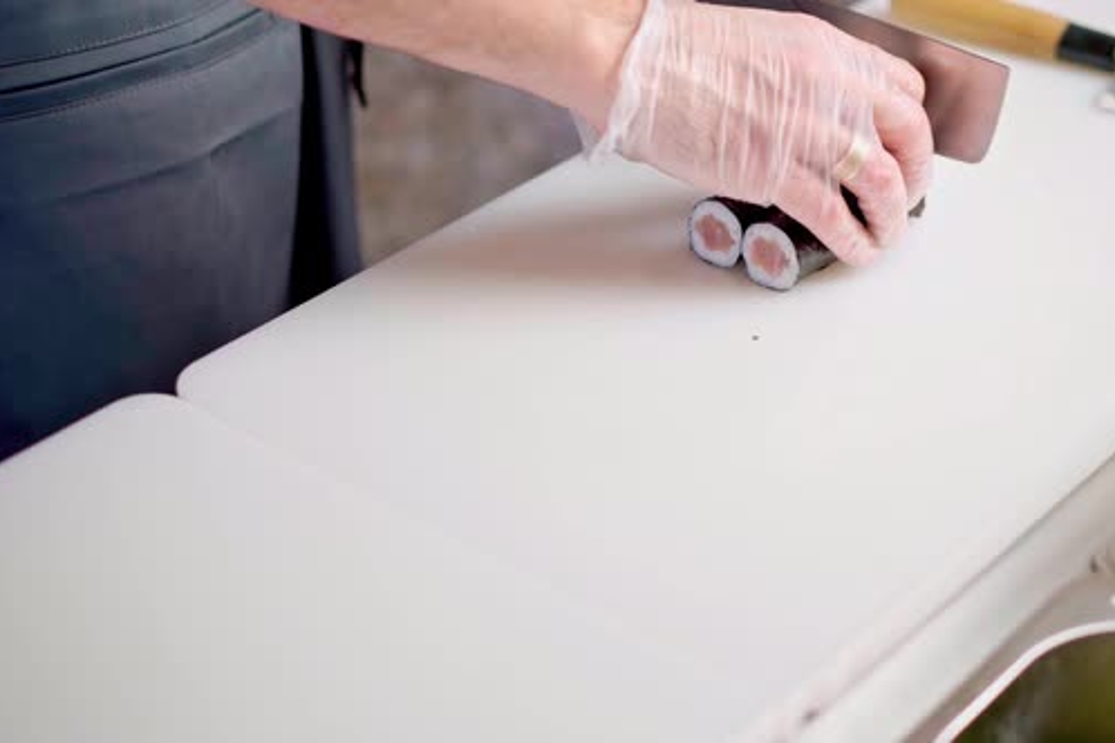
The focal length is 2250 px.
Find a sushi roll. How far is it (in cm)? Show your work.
Position in the image: (791, 247)
Edges: (746, 265), (923, 200)
Span in the image = √((923 − 746)² + (265 − 200)²) = 189 px
Actual span ≈ 7.7 cm
Distance = focal length × actual span ÷ span in the image = 2250 × 7.7 ÷ 189 = 91.7 cm
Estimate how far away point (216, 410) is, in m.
0.861
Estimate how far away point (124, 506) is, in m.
0.815
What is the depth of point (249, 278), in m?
1.147
